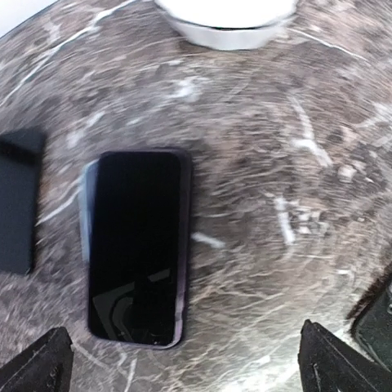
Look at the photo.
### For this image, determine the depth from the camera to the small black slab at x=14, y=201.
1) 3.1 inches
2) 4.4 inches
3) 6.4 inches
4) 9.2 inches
4)

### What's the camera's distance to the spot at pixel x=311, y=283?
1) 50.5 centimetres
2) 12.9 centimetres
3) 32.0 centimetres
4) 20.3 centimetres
4)

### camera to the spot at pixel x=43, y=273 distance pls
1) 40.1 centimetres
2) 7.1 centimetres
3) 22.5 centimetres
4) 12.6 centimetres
3)

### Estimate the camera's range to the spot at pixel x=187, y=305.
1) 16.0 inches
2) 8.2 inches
2)

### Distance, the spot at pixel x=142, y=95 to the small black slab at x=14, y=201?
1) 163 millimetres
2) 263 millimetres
1)

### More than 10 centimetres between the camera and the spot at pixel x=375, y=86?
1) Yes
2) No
1)

